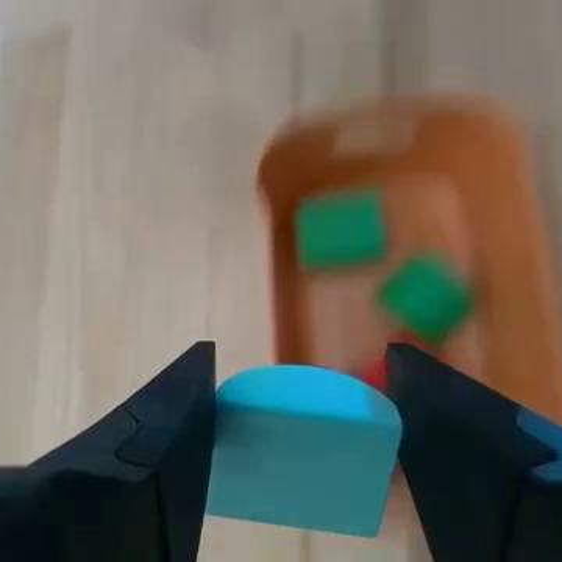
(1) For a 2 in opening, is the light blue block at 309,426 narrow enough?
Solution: yes
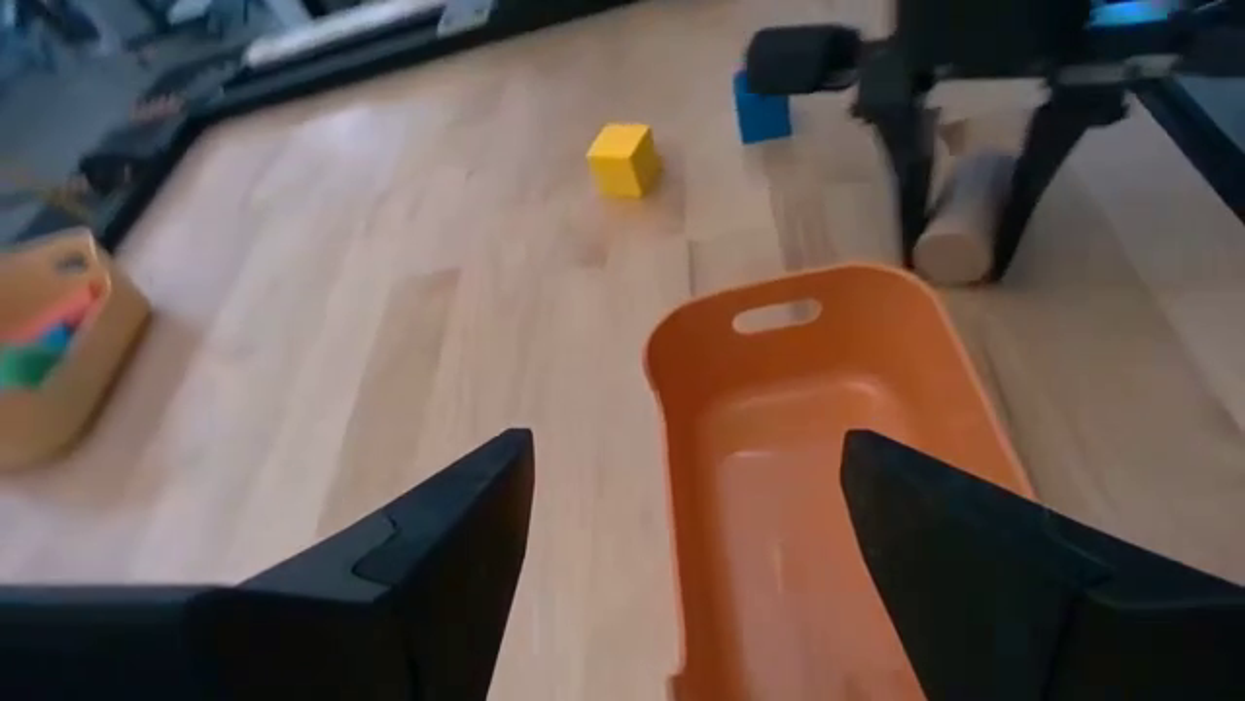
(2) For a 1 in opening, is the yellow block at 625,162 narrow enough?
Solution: no
